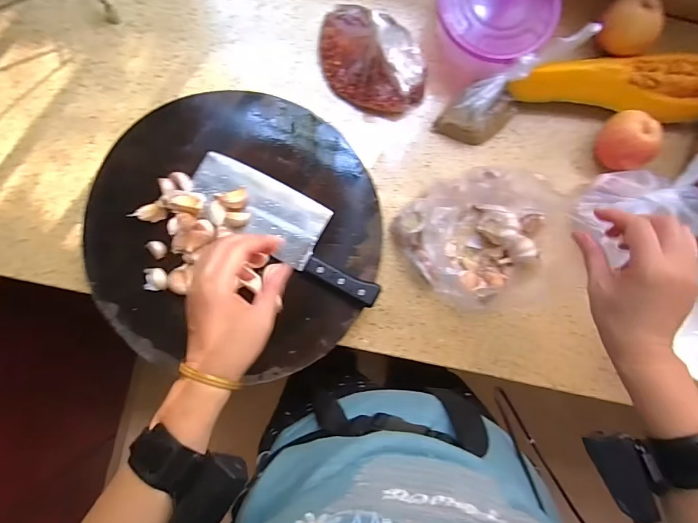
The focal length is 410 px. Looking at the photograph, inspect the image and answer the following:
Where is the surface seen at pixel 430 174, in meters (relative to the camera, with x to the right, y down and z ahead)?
(0.117, -0.125, 0.591)

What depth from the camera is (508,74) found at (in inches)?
21.46

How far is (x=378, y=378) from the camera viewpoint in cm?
118.6

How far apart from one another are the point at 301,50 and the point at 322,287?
13.68 inches

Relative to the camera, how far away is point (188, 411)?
33.8 centimetres

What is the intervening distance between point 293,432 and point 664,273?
381 millimetres

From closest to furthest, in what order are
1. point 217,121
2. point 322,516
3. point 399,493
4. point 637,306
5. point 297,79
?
point 322,516, point 399,493, point 637,306, point 217,121, point 297,79

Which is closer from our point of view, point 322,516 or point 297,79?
point 322,516

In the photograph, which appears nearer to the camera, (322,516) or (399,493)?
(322,516)

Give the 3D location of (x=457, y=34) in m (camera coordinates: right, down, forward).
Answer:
(0.141, -0.294, 0.536)

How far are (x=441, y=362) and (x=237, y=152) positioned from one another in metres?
0.391

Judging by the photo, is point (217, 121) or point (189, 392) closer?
point (189, 392)

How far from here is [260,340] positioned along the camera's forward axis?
1.188 ft

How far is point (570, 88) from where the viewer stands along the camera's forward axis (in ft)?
1.894

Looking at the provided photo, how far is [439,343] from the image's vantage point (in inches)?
22.43

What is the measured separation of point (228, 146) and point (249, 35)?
187 millimetres

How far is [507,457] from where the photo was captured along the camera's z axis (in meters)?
0.391

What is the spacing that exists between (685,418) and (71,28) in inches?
32.72

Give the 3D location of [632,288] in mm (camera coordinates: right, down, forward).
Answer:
(232, 22, 337)

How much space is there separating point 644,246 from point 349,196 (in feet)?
1.050

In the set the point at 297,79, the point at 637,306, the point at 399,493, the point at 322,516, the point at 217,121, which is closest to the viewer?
the point at 322,516

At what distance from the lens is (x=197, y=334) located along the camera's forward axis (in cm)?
34.8

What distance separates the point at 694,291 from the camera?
13.49 inches
